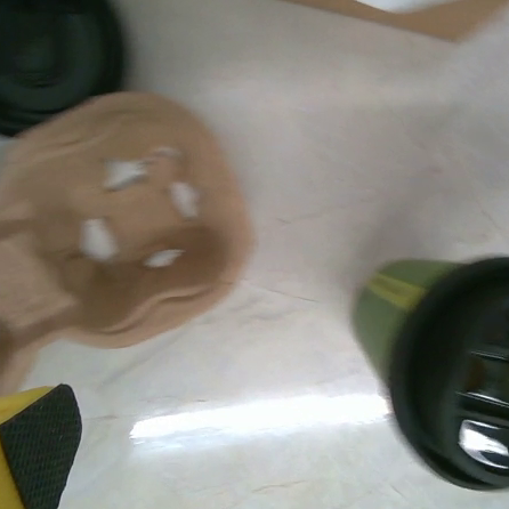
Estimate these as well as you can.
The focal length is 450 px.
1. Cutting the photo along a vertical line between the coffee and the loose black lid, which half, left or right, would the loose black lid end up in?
Left
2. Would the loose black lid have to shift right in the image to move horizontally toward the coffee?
Yes
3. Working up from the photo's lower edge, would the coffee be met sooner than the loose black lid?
Yes
